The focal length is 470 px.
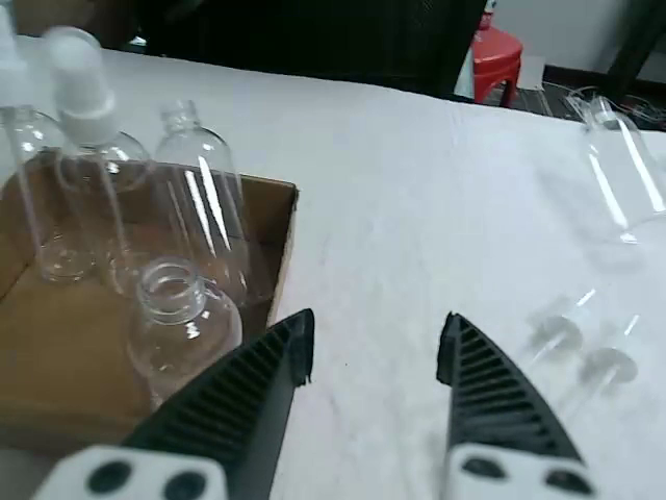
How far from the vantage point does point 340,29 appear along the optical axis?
1.996 feet

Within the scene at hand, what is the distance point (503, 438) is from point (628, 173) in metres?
0.491

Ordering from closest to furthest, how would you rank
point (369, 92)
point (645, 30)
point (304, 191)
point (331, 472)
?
point (331, 472)
point (304, 191)
point (369, 92)
point (645, 30)

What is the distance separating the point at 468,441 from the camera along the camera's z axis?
0.083m

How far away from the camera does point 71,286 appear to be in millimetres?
319

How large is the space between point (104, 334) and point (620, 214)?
44.1 cm

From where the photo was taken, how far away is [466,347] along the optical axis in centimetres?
11.6

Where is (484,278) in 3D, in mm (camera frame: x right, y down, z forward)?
(111, 22, 363)

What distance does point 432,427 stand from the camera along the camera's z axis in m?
0.279

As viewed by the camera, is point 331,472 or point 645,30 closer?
point 331,472

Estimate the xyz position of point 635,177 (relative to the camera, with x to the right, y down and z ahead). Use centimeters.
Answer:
(29.9, -7.4, 47.8)

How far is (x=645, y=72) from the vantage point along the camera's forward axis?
218.7 centimetres

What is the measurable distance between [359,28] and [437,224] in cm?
34.1

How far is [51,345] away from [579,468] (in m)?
0.307

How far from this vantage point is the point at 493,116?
1.753ft

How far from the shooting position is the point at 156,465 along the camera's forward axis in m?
0.074

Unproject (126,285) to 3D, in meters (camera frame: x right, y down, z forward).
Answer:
(-0.144, 0.024, 0.315)

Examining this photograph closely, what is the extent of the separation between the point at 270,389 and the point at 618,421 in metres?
0.277

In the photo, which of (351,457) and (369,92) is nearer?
(351,457)

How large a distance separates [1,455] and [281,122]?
352 millimetres

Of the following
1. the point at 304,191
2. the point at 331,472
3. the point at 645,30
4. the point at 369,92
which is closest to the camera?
the point at 331,472

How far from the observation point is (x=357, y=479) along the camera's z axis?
255 mm

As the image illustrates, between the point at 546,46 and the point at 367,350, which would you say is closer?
the point at 367,350
